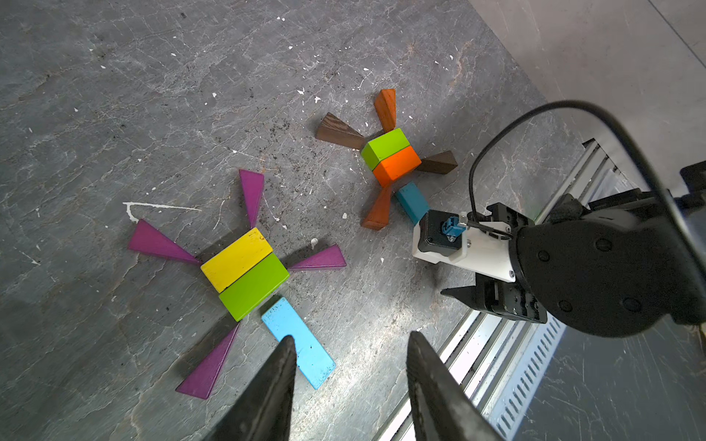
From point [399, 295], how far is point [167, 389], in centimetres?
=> 24.5
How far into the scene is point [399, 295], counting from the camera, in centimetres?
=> 31.1
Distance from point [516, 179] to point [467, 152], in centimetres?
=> 10.9
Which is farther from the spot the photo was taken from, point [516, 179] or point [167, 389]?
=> point [516, 179]
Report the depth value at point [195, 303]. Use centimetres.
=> 24.1
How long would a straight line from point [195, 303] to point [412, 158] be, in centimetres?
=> 30.1
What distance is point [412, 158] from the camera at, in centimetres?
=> 34.5
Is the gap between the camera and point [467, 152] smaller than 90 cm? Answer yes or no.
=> yes
